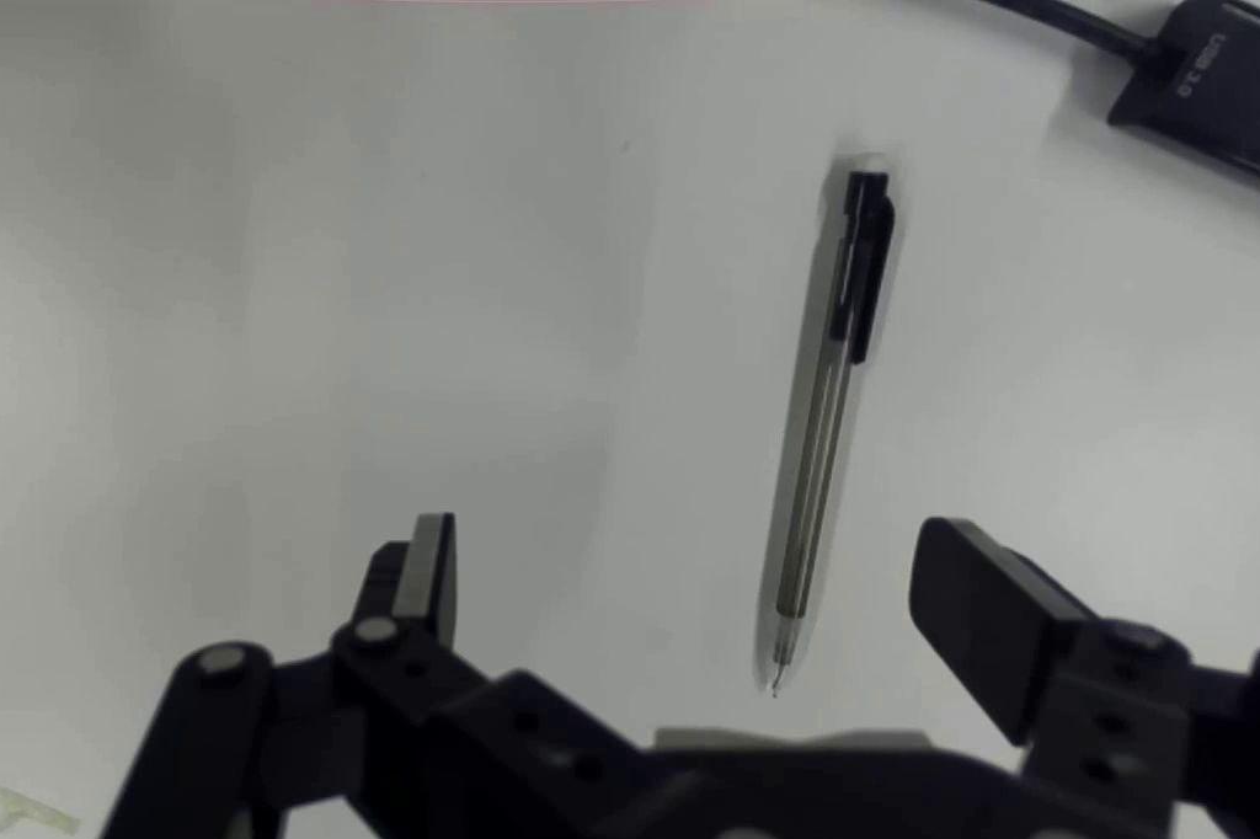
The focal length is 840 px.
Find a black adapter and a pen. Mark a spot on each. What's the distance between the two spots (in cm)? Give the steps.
Black adapter: at (1228, 105), depth ≈ 17.2 cm
Pen: at (823, 431), depth ≈ 21.7 cm
Gap in the image plane ≈ 9.4 cm
Depth gap = 21.7 - 17.2 = 4.5 cm
Total distance = √(gap in the image plane² + depth gap²) = √(9.4² + 4.5²) = 10.4 cm
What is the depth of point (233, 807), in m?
0.08
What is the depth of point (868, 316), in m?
0.20
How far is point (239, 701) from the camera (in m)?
0.10
